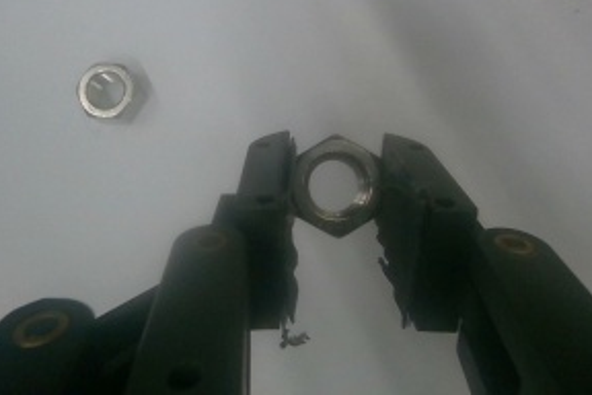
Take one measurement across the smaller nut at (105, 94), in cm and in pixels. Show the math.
Physical size ≈ 2.1 cm
Edge pixels: (105, 64), (105, 118)
Size in pixels = 118 − 64 = 54 px
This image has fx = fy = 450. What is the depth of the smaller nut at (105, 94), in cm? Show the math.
Distance = focal length × physical size ÷ size in pixels = 450 × 2.1 ÷ 54 = 17.5 cm
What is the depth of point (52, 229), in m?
0.172
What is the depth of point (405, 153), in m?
0.096
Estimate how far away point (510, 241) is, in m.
0.074
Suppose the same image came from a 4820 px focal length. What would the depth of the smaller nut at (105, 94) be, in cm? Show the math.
Distance = focal length × physical size ÷ size in pixels = 4820 × 2.1 ÷ 54 = 187.4 cm
